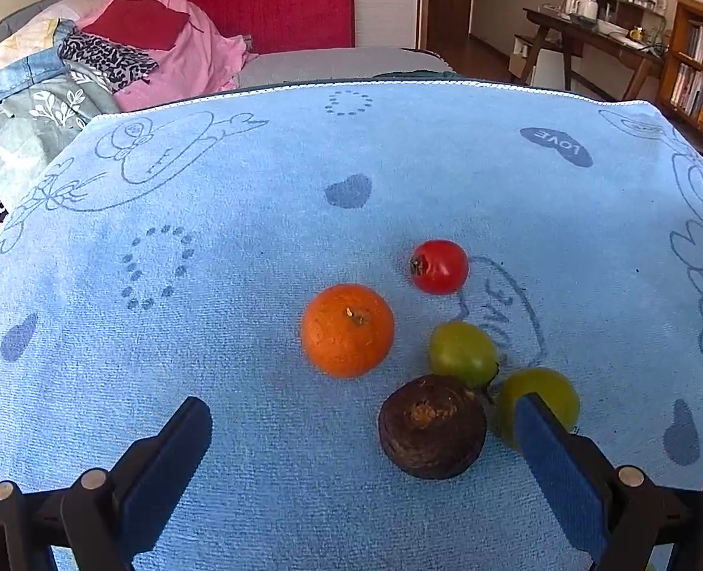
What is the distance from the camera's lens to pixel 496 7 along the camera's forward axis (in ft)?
10.708

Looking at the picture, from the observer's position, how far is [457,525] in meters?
0.118

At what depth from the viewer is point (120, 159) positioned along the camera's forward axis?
286 millimetres

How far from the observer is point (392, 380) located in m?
0.159

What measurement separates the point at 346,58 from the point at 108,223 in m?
1.843

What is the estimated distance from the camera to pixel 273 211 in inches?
9.02

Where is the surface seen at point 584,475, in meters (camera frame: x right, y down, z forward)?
(0.052, 0.043, 0.064)

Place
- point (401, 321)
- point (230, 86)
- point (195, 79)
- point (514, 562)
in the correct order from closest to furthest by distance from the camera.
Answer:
point (514, 562) < point (401, 321) < point (195, 79) < point (230, 86)

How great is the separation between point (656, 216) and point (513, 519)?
267mm

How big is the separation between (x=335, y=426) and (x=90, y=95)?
1.009m

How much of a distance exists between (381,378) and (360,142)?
0.666 ft

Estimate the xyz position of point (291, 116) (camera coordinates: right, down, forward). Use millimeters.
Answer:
(-57, -159, 326)

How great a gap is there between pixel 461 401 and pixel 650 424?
0.114 m

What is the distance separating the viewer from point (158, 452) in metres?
0.078

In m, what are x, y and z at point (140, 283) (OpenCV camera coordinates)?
(-0.121, -0.001, 0.193)

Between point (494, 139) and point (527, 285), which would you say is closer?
point (527, 285)

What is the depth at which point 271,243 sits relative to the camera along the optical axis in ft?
0.693

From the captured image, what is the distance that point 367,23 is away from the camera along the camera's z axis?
2598 mm

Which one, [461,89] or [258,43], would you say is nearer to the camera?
[461,89]

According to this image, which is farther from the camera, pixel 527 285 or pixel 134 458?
pixel 527 285

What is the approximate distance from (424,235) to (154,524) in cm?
19.5

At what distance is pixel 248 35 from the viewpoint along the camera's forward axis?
92.69 inches

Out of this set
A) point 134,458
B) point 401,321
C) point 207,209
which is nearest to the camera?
point 134,458
